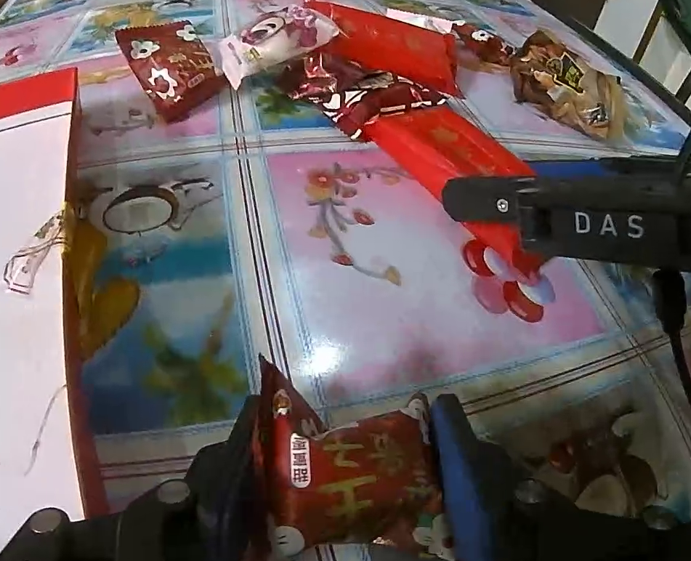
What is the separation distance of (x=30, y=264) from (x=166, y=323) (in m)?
0.052

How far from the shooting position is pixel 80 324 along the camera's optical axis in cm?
13.6

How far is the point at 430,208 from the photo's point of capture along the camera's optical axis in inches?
7.85

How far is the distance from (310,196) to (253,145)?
4.7 cm

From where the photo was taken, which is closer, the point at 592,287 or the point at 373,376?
the point at 373,376

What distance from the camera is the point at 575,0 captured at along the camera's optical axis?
129.9 cm

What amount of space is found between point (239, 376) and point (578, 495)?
119 mm

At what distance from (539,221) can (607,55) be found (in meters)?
0.533

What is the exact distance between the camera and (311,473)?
9.1cm

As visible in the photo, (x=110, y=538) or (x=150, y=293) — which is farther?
(x=150, y=293)

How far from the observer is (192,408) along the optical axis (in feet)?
0.417

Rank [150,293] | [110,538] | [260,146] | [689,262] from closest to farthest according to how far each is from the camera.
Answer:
[110,538] → [689,262] → [150,293] → [260,146]

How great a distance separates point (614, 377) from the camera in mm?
153

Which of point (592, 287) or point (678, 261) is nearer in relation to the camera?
point (678, 261)

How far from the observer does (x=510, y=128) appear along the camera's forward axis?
26.6 cm

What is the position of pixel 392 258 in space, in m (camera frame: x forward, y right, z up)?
(0.177, 0.019, 0.009)

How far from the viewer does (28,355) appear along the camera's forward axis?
0.397ft

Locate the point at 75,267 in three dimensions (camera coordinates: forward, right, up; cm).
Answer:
(15.3, -10.6, 0.6)

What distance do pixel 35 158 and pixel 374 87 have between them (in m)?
0.184

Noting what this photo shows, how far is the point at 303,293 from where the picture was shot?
160mm

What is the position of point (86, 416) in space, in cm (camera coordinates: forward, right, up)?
(11.5, -7.9, -4.1)

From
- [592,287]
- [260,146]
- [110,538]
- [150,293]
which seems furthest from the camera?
[260,146]

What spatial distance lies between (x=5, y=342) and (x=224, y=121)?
15.7 centimetres
